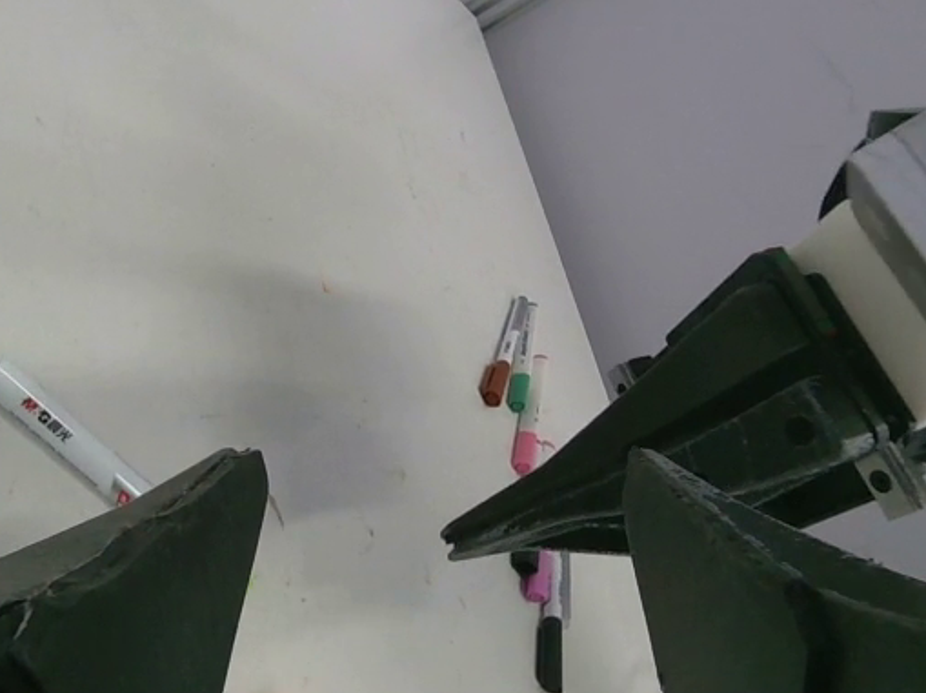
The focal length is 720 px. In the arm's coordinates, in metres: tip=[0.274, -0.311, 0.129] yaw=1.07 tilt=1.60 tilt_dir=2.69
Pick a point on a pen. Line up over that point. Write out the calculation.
Pen: pixel (20, 397)
Where the gripper would land: (106, 589)
Gap right in the image ≈ -0.046 m
Gap up in the image ≈ 0.033 m
Image right, in the arm's axes = (cos(yaw), sin(yaw)) = (cos(1.07), sin(1.07)) = (0.480, 0.877)
Image up, in the arm's axes = (-sin(yaw), cos(yaw)) = (-0.877, 0.480)
Move = gap right × image right + gap up × image up = -0.046 × (0.480, 0.877) + 0.033 × (-0.877, 0.480) = (-0.051, -0.025) m
Goal = tip + move = (0.274, -0.311) + (-0.051, -0.025) = (0.223, -0.336) m
Distance to move = √((-0.051)² + (-0.025)²) = 0.057 m
Lined up before the move (within 0.02 m)? 0.057 ≥ 0.02, so no
